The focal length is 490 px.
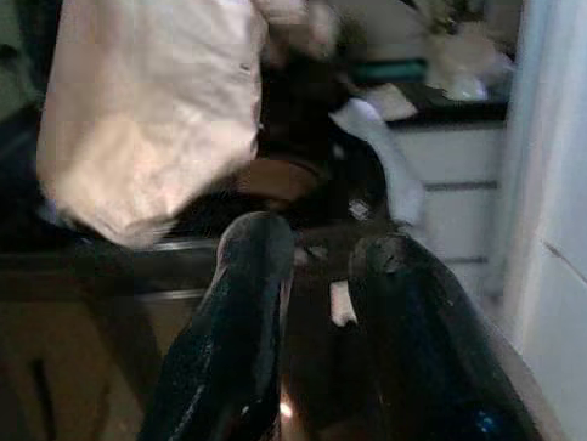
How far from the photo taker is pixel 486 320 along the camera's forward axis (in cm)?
7.2

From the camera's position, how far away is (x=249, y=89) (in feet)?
1.281

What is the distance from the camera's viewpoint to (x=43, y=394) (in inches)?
22.01

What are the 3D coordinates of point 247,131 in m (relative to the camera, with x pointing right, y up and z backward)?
(-0.039, 0.075, -0.410)

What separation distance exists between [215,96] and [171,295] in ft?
0.651

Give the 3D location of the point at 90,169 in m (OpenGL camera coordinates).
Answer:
(-0.190, 0.048, -0.454)

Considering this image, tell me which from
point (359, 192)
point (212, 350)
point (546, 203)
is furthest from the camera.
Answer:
point (359, 192)

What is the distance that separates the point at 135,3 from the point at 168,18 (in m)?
0.032

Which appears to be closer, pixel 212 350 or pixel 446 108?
pixel 212 350

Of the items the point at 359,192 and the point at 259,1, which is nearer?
the point at 259,1

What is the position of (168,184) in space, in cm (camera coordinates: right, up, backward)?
(-11.3, 3.3, -43.8)

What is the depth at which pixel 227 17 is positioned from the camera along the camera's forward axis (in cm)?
36.3

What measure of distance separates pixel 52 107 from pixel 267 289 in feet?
1.410

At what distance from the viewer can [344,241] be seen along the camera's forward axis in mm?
469

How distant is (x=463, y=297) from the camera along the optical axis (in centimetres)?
7.4

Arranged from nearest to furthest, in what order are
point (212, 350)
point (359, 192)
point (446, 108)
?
point (212, 350) → point (359, 192) → point (446, 108)

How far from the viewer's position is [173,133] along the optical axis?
0.431 metres

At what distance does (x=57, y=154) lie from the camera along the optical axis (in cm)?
44.7

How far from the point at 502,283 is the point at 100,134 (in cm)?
39.2

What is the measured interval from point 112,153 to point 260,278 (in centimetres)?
41.5

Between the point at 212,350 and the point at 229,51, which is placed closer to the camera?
the point at 212,350

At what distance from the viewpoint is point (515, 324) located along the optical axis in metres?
0.434

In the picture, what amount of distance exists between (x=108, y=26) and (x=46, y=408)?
43.9 centimetres
